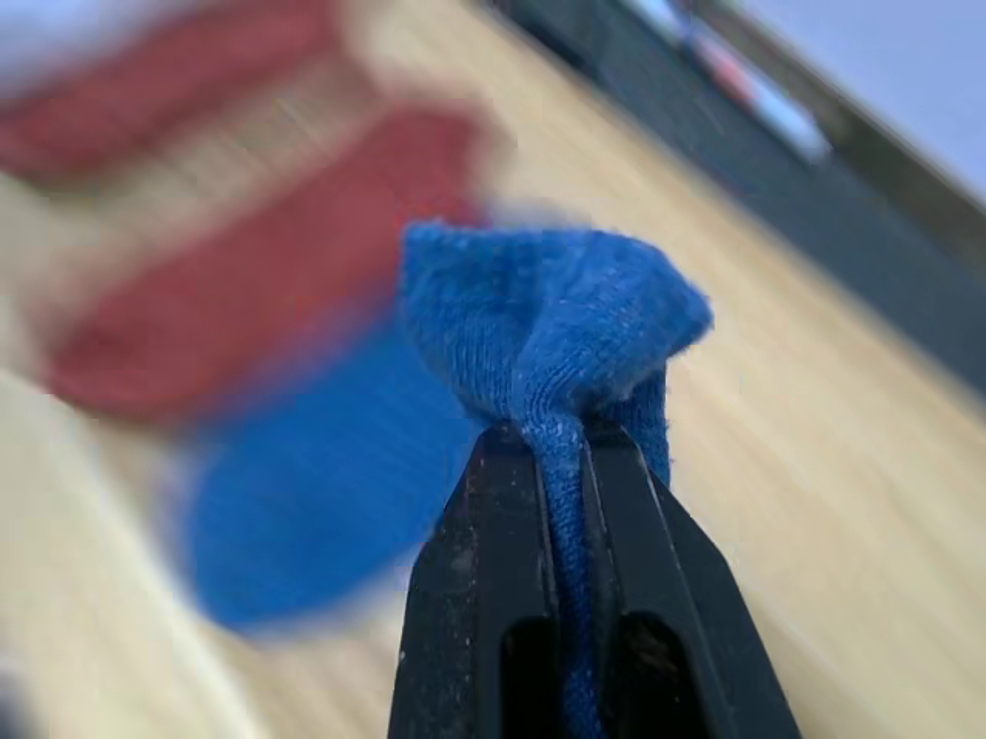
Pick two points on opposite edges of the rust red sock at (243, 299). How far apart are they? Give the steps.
True span ≈ 19.2 cm
Edges: (80, 406), (479, 146)
Apparent span = sqrt((479 - 80)^2 + (406 - 146)^2) = 476 px
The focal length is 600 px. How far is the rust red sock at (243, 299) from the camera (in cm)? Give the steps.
Depth = focal length * true span / apparent span = 600 * 19.2 / 476 = 24.2 cm
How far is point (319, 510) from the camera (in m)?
0.21
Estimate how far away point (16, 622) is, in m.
0.19
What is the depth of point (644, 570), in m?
0.06
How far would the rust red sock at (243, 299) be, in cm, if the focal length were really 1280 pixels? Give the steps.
Depth = focal length * true span / apparent span = 1280 * 19.2 / 476 = 51.6 cm
